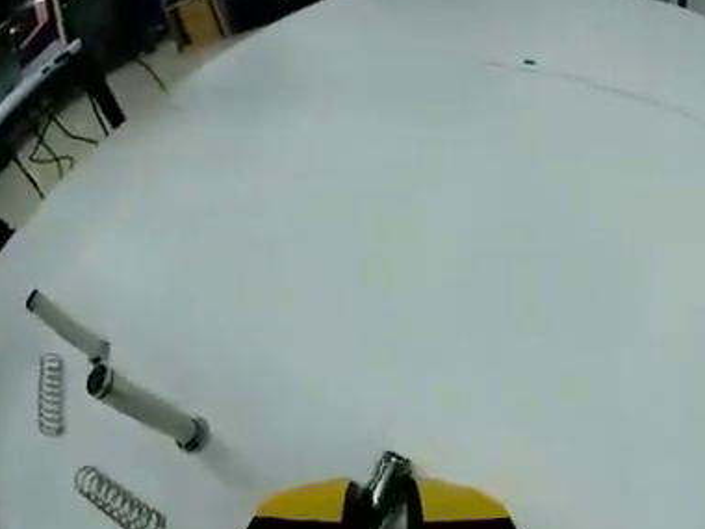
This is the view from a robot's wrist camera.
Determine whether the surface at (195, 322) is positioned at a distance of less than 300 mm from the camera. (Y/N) Y
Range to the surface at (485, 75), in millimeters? 294 mm
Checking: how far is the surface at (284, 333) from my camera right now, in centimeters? 16.7 cm
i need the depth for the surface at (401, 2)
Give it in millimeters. 547 mm
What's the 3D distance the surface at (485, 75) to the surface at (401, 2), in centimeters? 37.6 cm
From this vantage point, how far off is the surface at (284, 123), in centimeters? 30.3 cm
